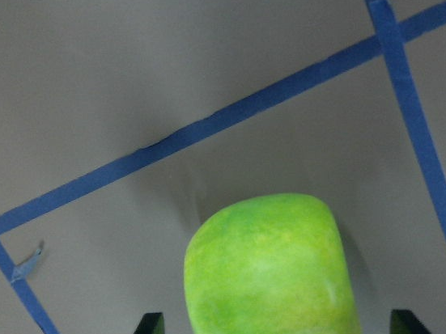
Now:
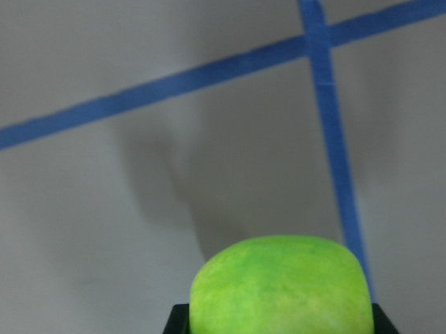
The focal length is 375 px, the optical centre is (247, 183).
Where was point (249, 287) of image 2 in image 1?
moved
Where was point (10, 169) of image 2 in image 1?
hidden
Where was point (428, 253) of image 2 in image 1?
out of view
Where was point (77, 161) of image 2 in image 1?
hidden
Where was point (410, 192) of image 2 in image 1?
out of view
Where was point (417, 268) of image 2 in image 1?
out of view
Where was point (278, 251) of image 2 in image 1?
moved
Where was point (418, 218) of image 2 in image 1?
out of view
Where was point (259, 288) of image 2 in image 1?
moved
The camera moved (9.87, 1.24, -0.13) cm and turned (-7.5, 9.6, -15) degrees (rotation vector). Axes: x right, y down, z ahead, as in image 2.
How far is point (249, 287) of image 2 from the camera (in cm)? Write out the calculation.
Match in image 1: it moved, so can't triangulate
Depth ≈ 12.7 cm
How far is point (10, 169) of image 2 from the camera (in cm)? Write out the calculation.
Match in image 1: hidden, so can't triangulate
Depth ≈ 20.1 cm
